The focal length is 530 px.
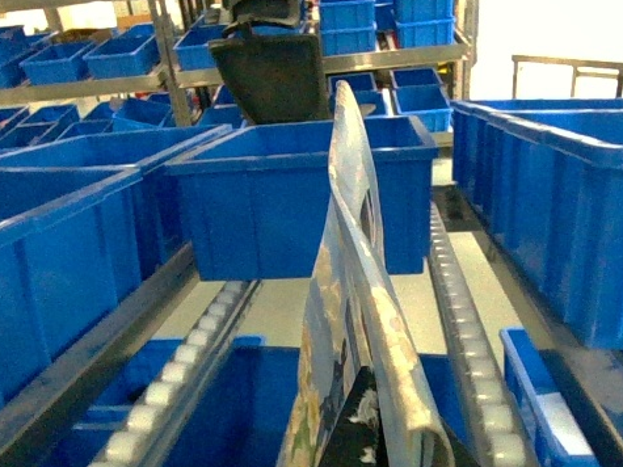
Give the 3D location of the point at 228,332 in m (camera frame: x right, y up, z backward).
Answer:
(-0.103, -0.125, -0.662)

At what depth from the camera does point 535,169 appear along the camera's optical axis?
56.0 centimetres

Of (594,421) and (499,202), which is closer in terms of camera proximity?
(594,421)

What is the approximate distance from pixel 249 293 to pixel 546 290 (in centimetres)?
40.3

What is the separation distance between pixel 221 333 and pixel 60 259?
0.195 metres

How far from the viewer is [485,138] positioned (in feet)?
2.577

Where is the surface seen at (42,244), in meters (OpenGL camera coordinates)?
(-0.260, -0.011, -0.522)

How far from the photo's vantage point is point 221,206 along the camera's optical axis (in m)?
0.717

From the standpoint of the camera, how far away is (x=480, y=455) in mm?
382

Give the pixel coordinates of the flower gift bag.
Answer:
(350,323)

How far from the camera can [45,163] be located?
98.0 centimetres

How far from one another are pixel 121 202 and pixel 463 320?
1.433 feet

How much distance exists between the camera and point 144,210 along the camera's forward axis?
0.736 m

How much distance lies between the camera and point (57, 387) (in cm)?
48.0

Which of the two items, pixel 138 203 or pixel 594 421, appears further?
pixel 138 203

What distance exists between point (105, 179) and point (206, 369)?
256 millimetres

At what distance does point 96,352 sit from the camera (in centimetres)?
53.8

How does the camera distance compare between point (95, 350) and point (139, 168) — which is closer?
point (95, 350)
